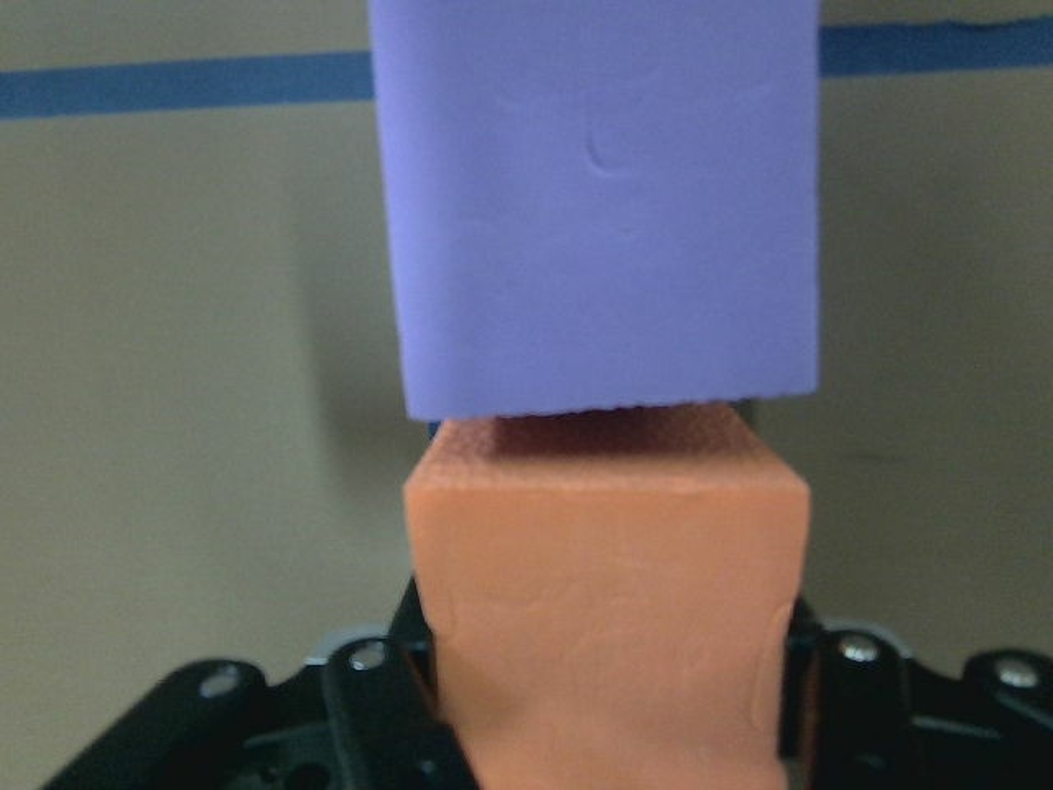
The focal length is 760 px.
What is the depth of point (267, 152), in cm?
17.0
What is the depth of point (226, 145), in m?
0.17
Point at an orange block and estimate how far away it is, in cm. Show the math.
Pixel: (609, 611)
Endpoints: (420, 596), (797, 596)
Apparent size = 797 - 420 = 377 px
True size ≈ 5.6 cm
Distance = focal length × true size / apparent size = 760 × 5.6 / 377 = 11.3 cm
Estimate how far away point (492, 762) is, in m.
0.12
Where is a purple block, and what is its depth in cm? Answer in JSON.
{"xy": [601, 198], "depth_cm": 9.7}
